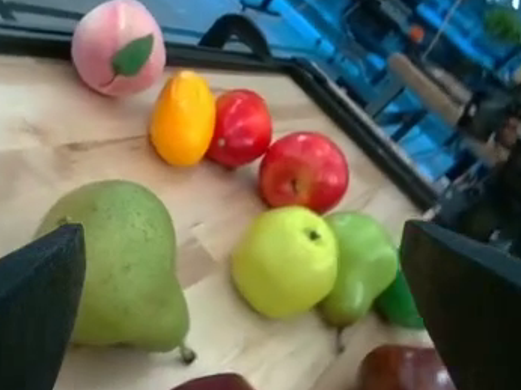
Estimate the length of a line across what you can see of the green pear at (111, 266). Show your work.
Actual span ≈ 7.5 cm
Edge pixels: (97, 183), (125, 343)
Span in pixels = sqrt((125 - 97)^2 + (343 - 183)^2) = 162 px
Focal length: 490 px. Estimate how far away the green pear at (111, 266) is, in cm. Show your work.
Distance = focal length * actual span / span in pixels = 490 * 7.5 / 162 = 22.7 cm
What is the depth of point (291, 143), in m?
0.444
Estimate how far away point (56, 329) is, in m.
0.091
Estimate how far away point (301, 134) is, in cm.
45.3
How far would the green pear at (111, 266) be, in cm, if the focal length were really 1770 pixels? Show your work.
Distance = focal length * actual span / span in pixels = 1770 * 7.5 / 162 = 81.9 cm
